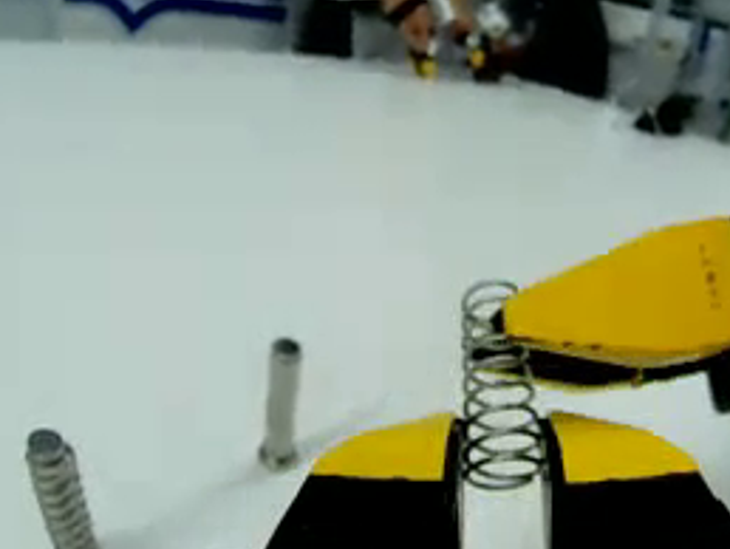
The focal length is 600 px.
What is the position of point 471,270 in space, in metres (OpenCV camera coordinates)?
(0.077, -0.003, 0.438)

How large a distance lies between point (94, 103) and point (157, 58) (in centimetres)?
34.5

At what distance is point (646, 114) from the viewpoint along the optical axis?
3.973 feet

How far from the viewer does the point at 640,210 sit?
0.66 m

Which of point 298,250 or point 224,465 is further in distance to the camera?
point 298,250

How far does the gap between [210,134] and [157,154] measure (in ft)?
0.32

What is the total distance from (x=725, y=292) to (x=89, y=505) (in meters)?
0.21

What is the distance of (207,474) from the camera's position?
227 millimetres

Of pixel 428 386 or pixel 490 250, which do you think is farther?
pixel 490 250

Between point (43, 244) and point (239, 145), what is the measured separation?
0.30 meters

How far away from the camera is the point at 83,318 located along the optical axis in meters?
0.29

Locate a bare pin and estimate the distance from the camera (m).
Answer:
[281, 400], 0.222 m

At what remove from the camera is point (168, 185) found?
471 mm

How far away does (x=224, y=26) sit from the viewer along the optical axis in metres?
2.32

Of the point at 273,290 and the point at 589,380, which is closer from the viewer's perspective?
the point at 589,380

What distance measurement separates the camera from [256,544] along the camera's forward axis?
0.20m

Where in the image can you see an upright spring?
[496,391]

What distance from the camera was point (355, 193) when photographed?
545mm

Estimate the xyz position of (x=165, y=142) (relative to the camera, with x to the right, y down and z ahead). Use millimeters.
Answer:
(-201, -120, 565)
